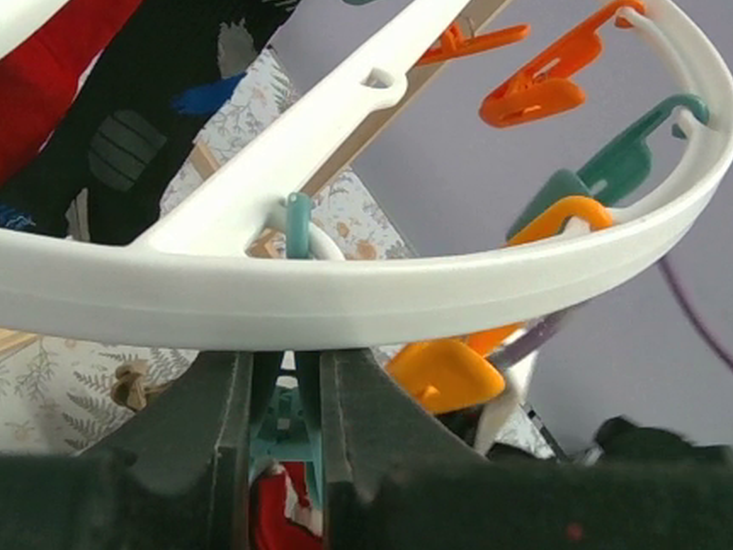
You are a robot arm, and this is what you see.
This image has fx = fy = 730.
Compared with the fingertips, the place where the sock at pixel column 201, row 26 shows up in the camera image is higher.
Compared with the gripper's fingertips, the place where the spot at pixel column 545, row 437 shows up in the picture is lower.
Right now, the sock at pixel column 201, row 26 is 31 centimetres from the gripper tips.
